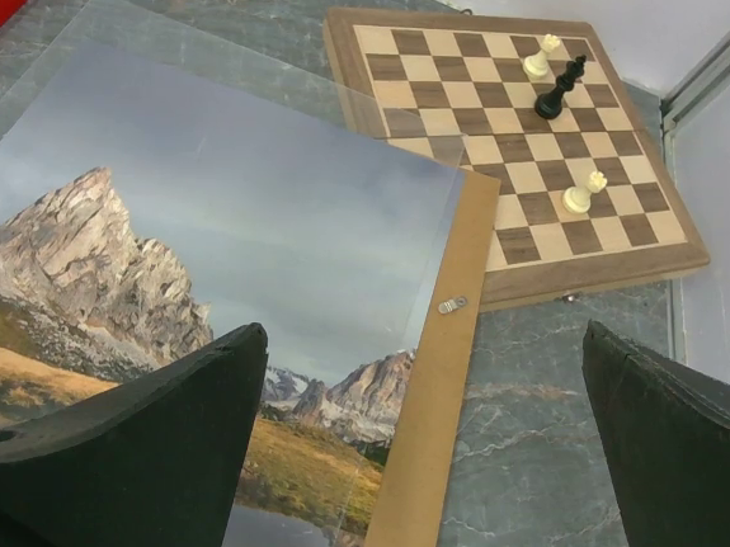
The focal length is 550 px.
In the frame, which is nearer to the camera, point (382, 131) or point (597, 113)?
point (382, 131)

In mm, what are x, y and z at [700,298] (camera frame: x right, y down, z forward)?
(304, 23, 464)

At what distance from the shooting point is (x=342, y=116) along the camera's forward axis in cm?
43.1

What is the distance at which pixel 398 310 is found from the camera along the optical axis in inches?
14.41

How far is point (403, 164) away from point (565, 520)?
27.7 cm

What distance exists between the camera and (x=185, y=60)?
0.45 meters

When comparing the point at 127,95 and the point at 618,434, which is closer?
the point at 618,434

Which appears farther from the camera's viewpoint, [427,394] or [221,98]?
[221,98]

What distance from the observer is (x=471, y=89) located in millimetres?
470

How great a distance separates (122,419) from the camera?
0.287ft

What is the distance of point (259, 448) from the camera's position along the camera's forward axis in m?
0.32

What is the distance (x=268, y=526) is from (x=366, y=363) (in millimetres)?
106

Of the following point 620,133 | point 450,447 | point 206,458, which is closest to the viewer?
point 206,458

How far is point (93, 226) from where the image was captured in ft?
1.19

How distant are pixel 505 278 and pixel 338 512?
0.640 feet

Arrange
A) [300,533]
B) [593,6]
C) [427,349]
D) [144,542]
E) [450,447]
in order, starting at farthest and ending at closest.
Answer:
1. [593,6]
2. [427,349]
3. [450,447]
4. [300,533]
5. [144,542]

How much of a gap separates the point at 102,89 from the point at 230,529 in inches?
12.22

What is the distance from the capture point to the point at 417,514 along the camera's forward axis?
1.042 ft

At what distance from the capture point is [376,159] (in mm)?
414

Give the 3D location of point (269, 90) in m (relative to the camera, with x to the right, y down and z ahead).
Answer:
(-0.075, -0.148, 0.454)

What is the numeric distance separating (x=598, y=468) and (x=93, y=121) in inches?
16.81

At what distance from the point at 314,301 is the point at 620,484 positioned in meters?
0.26

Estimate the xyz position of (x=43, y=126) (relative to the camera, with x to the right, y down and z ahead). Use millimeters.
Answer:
(-212, -98, 389)
